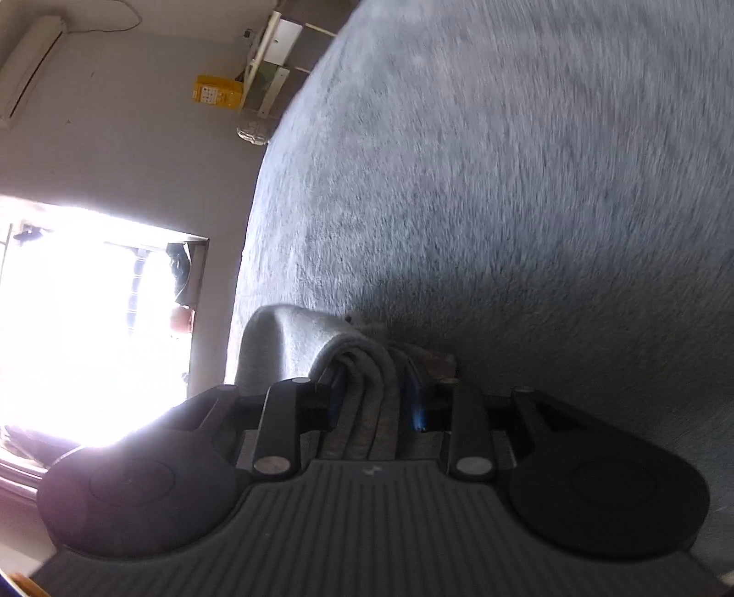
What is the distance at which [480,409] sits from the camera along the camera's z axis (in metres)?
0.076

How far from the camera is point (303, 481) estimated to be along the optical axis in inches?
2.08

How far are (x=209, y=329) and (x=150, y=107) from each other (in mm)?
1409

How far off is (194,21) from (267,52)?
2.752ft

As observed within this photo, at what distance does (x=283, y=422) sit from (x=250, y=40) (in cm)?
224.3

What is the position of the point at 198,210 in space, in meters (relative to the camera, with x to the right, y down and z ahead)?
(-0.985, -0.451, 1.712)

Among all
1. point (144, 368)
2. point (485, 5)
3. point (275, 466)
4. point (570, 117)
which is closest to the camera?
point (275, 466)

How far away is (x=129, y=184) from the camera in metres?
1.533

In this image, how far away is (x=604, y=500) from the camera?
40mm

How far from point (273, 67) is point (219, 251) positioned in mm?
1026

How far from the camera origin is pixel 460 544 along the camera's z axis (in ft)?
0.126

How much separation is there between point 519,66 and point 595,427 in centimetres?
21.4

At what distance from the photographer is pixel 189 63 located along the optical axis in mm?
1561

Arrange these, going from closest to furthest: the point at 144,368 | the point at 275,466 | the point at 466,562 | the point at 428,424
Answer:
the point at 466,562 → the point at 275,466 → the point at 428,424 → the point at 144,368

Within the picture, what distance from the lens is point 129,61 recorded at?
4.583ft

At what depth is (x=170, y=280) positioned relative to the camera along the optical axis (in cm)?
199.1

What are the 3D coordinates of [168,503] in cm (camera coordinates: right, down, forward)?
(-3.5, 3.6, 4.2)

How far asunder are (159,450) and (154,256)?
245.8 centimetres

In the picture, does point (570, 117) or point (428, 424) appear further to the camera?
point (570, 117)

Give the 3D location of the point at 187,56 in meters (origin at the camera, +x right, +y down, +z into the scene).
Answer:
(-1.181, -1.482, 1.547)

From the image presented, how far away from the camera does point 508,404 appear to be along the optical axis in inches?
3.19

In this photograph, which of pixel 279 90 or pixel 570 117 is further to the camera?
pixel 279 90
